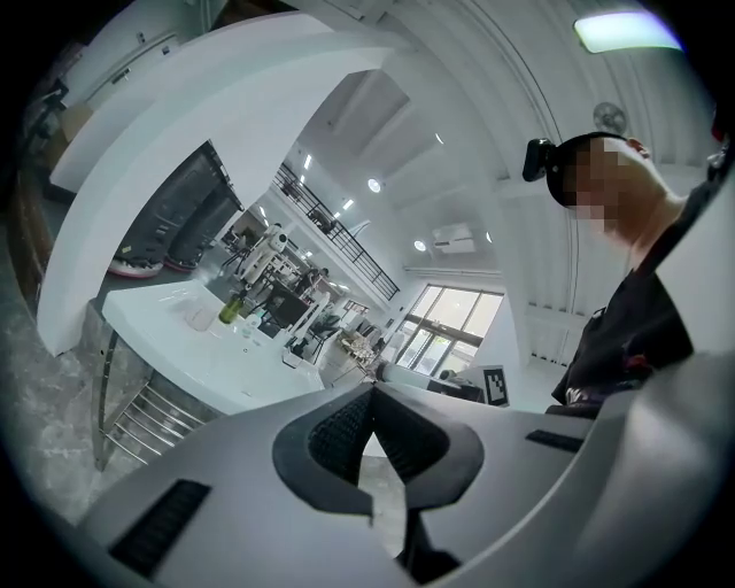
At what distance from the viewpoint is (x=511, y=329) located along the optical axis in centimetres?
350.6

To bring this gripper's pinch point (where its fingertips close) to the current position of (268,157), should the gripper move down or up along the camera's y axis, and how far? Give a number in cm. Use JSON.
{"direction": "up", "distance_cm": 241.5}

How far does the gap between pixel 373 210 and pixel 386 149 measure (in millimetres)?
2172

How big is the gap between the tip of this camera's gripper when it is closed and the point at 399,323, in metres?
6.476

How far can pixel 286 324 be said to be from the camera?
172.7 cm

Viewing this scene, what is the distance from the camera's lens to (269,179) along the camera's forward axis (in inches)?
119.59

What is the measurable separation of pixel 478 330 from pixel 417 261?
3.829 m

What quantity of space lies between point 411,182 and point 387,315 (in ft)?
16.162

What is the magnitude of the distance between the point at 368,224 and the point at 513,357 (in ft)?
20.011

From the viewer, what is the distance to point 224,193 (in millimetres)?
1289

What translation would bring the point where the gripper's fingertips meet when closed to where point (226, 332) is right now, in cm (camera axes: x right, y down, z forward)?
(-54.3, 8.8, 42.5)

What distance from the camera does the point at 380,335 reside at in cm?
627.9

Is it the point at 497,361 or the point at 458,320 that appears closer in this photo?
the point at 497,361

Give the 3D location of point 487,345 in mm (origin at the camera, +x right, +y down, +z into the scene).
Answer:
(2916, 1246, 3729)

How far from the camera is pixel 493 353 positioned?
11.434 ft

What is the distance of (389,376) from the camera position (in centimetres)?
19.8

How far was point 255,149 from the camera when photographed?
5.817 ft

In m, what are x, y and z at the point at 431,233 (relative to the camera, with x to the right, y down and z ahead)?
(2.224, -2.218, 5.883)

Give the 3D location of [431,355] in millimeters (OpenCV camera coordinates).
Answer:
(1888, 1862, 4999)

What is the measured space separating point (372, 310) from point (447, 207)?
181.13 inches

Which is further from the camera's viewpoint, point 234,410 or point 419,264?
point 419,264

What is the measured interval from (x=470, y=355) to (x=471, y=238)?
349.1 cm

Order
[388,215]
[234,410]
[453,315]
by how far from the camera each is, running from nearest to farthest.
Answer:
[234,410] < [453,315] < [388,215]

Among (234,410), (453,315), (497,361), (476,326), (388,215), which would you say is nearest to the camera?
(234,410)

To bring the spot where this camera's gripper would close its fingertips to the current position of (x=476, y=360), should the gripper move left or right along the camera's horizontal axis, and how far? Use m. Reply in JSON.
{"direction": "right", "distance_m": 2.581}

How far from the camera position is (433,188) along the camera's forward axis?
182.60 inches

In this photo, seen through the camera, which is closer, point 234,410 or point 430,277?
point 234,410
